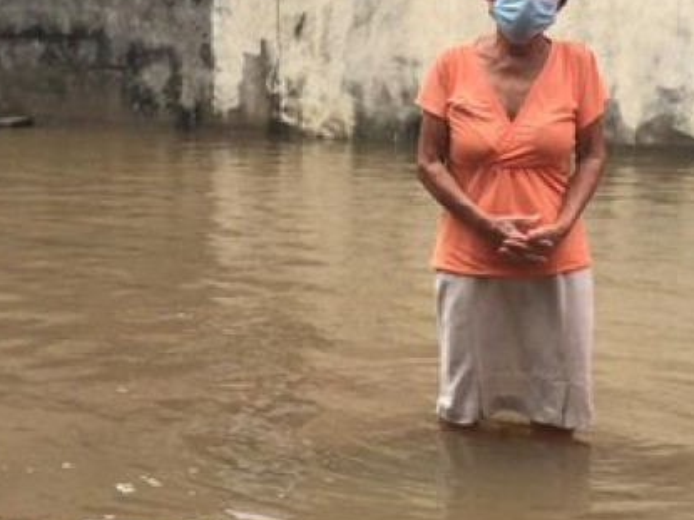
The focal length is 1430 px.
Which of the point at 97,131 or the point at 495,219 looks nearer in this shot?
the point at 495,219

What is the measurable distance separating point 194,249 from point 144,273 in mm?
756

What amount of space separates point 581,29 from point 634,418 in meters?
8.56

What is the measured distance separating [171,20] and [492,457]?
1163 cm

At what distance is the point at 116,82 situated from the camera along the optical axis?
1545 centimetres

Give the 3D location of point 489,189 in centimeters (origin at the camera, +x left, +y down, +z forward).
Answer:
(-39, -19, 399)

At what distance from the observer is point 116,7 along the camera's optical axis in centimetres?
1534

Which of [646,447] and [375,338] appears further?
[375,338]

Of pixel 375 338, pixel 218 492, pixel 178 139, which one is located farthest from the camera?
pixel 178 139

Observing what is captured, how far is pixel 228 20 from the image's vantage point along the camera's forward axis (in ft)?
48.3

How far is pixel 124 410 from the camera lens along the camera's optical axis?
4.40 m

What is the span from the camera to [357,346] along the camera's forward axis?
551 centimetres

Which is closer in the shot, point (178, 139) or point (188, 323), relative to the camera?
point (188, 323)

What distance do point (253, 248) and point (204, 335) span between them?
2120mm

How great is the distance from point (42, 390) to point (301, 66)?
9.95m

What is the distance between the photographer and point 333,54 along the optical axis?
1408 cm

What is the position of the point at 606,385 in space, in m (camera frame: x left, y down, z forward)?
(-0.89, 0.43, 5.00)

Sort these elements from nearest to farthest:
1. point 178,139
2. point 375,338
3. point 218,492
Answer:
point 218,492
point 375,338
point 178,139

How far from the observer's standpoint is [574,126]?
4007 millimetres

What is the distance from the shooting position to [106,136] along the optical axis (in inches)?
561

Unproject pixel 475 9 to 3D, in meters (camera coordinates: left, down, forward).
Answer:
(-1.16, -2.27, 13.28)

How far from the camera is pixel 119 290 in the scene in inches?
253

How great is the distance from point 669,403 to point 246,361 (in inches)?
58.1
